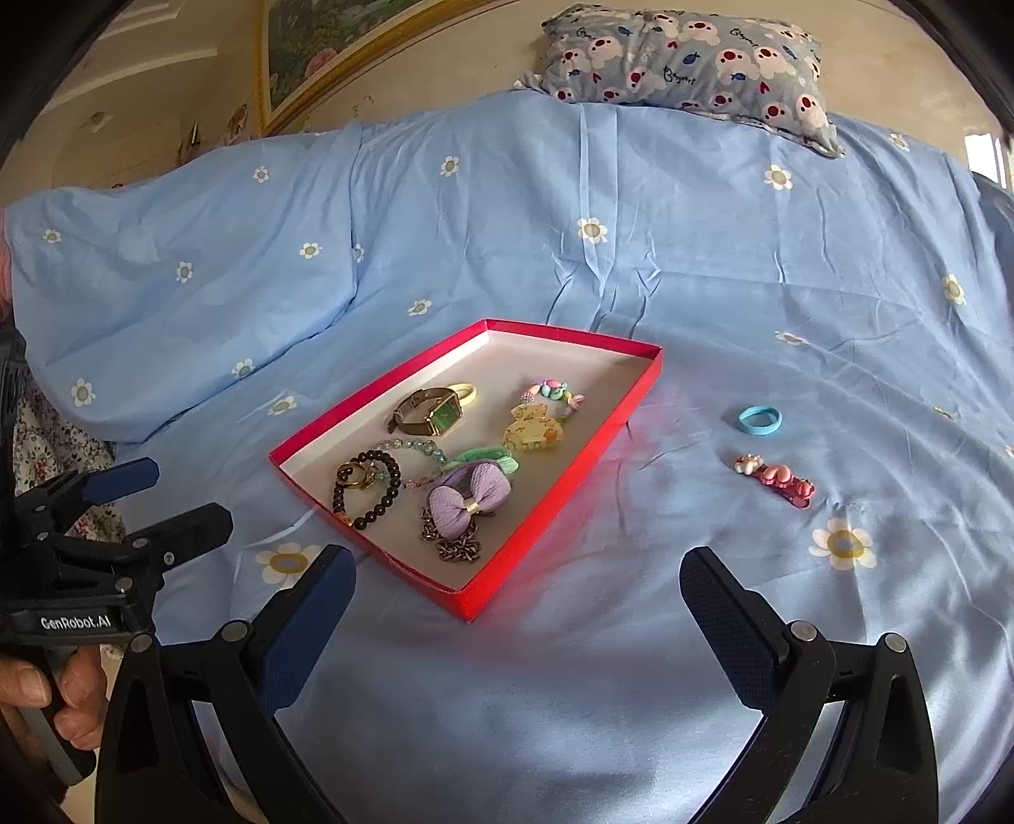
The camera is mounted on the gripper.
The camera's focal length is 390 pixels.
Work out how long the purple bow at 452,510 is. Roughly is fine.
47 mm.
